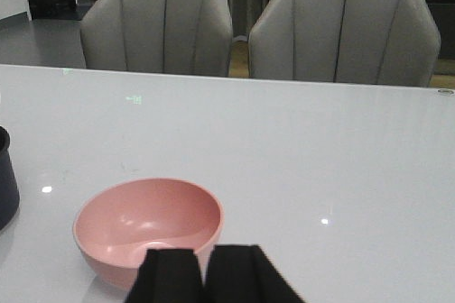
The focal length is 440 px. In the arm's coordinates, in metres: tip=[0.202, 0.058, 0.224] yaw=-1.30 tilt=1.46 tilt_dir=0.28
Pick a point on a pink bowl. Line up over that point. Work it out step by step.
Pink bowl: at (136, 216)
Going straight down, the gripper lands at: (204, 281)
Error right in the picture ≈ -0.076 m
Error up in the picture ≈ 0.286 m
Picture right, in the arm's axes = (cos(yaw), sin(yaw)) = (cos(-1.30), sin(-1.30)) = (0.267, -0.964)
Picture up, in the arm's axes = (-sin(yaw), cos(yaw)) = (0.964, 0.267)
Move = error right × picture right + error up × picture up = -0.076 × (0.267, -0.964) + 0.286 × (0.964, 0.267) = (0.255, 0.150) m
Goal = tip + move = (0.202, 0.058) + (0.255, 0.150) = (0.457, 0.208) m
Length of the move = √(0.255² + 0.150²) = 0.296 m
Lined up before the move (within 0.02 m)? 0.296 ≥ 0.02, so no
